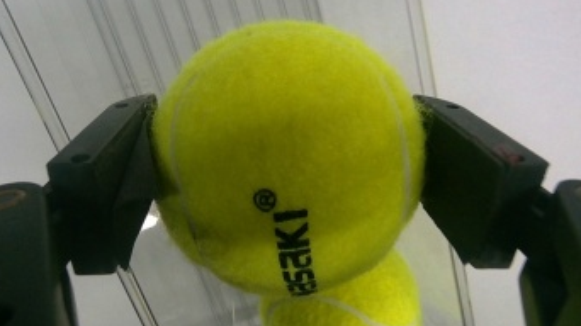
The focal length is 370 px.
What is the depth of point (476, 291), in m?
0.22
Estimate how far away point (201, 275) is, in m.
0.19
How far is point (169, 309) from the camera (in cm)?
18.7
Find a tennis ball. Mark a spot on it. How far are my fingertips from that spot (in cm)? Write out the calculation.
Where the fingertips would meet: pixel (283, 126), depth ≈ 10.8 cm
Tennis ball: pixel (287, 134), depth ≈ 7.2 cm
Forward = object depth − fingertip depth = 7.2 − 10.8 = -3.6 cm
Right of the fingertips ≈ -0.1 cm
Down from the fingertips ≈ 0.3 cm
Total distance = √(forward² + right² + down²) = √((-3.6)² + (-0.1)² + 0.3²) = 3.6 cm
